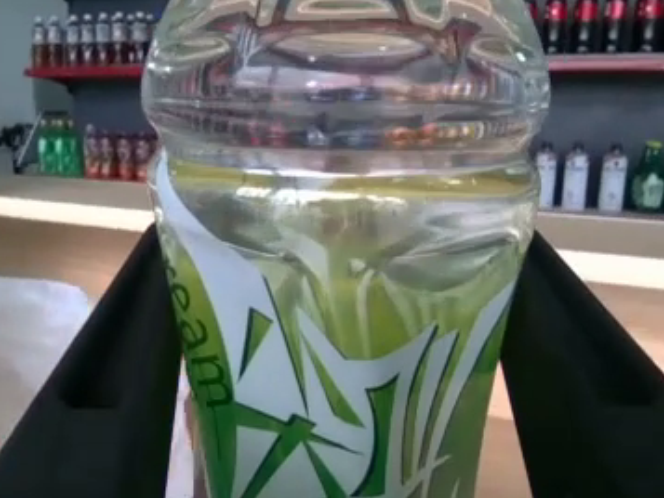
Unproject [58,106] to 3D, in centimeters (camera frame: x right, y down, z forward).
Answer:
(-108.4, -56.6, 238.0)

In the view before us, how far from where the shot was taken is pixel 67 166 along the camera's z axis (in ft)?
6.621

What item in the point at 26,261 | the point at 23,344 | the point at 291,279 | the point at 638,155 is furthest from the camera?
the point at 638,155

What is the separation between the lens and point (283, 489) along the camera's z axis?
3.85 inches

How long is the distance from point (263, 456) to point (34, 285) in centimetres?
38.3

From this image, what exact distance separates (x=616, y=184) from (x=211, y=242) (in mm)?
1842

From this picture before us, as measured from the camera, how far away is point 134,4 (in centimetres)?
203.4

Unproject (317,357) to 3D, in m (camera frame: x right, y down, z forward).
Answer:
(-0.002, 0.015, 0.087)

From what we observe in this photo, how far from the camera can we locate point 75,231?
69.6cm

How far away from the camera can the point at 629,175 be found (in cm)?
178.3

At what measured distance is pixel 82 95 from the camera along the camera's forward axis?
2101 mm

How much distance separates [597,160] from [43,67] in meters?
1.723

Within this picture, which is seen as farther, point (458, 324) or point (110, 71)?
point (110, 71)

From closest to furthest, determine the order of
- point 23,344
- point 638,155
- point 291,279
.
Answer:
point 291,279 → point 23,344 → point 638,155

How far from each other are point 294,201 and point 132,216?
483 mm

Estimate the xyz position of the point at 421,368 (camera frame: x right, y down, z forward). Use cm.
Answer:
(1.3, 1.7, 9.0)

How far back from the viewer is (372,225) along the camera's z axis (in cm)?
8.4

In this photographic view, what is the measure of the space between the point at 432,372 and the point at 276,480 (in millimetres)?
31

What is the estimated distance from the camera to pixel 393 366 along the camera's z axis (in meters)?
0.089

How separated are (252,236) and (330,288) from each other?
1.3 cm

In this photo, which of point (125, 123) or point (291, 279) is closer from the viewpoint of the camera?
point (291, 279)

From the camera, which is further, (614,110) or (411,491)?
(614,110)

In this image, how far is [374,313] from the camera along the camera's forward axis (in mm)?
85
